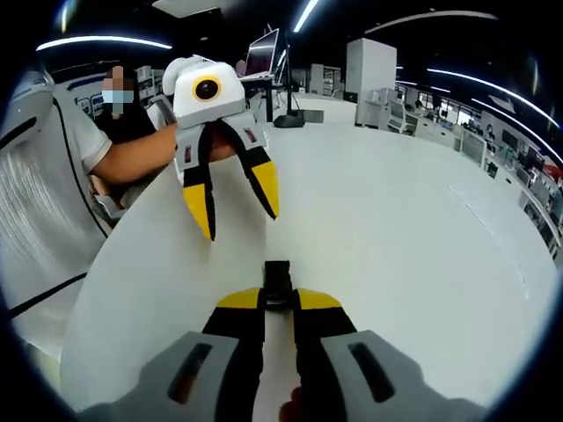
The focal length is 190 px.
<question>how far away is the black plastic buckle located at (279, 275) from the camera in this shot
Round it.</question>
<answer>0.14 m</answer>
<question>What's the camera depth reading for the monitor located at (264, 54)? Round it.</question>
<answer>0.61 m</answer>
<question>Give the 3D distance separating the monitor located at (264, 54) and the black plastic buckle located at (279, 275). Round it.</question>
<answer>0.89 m</answer>
